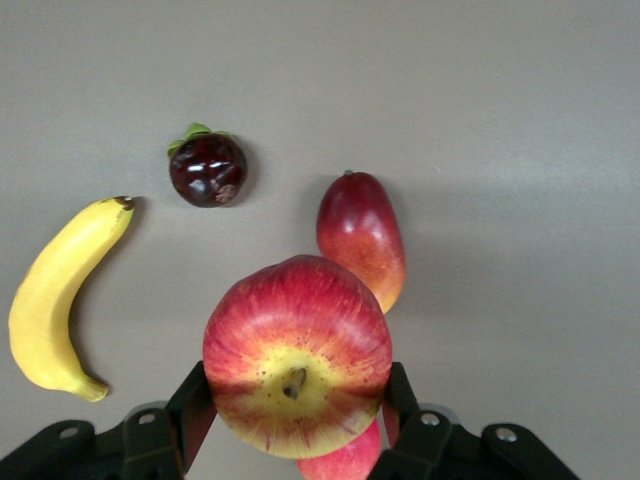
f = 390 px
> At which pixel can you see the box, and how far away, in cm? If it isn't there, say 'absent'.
absent
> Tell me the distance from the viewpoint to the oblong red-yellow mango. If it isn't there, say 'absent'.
Depth: 29.2 centimeters.
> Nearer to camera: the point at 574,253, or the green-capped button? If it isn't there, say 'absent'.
absent
